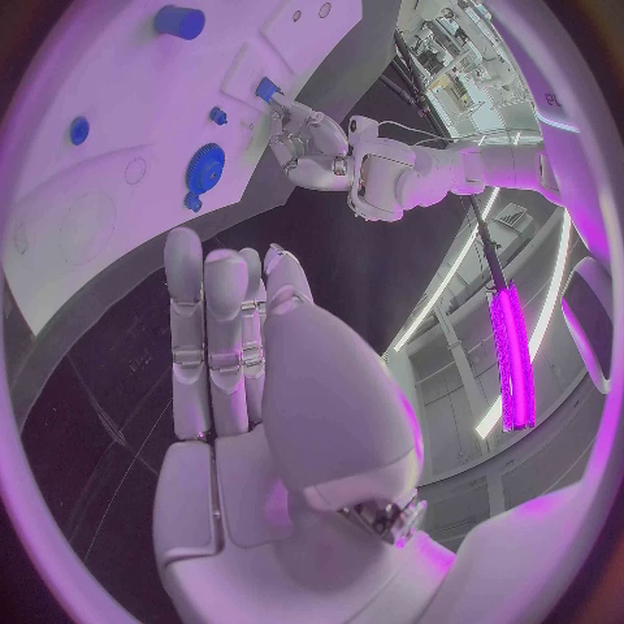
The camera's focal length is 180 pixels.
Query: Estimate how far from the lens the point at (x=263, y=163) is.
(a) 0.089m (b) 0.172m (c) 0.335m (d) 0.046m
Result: c
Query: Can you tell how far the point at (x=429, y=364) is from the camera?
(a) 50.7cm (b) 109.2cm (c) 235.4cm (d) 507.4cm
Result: c
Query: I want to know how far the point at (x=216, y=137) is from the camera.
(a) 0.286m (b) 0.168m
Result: b
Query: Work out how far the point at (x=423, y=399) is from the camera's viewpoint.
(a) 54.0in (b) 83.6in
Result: b
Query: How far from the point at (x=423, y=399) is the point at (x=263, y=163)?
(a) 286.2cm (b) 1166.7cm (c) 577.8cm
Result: a
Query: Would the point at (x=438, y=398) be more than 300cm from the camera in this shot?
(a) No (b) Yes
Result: a
